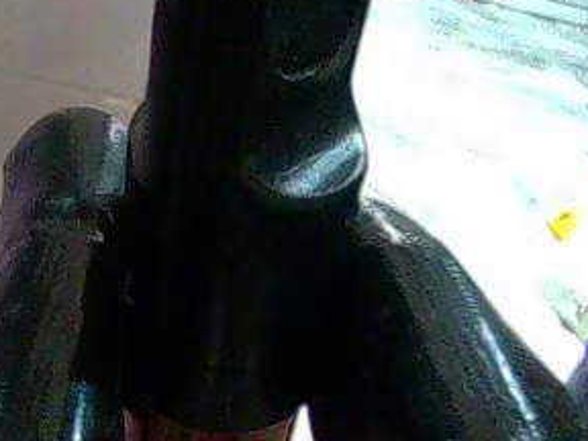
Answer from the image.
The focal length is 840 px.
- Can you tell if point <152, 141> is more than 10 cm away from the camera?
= no
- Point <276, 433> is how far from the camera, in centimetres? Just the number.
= 9.1
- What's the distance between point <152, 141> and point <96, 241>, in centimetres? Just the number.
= 1.3
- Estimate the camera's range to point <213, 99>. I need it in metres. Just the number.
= 0.067
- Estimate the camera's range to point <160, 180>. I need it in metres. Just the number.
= 0.074
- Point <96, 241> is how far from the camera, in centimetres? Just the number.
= 8.0
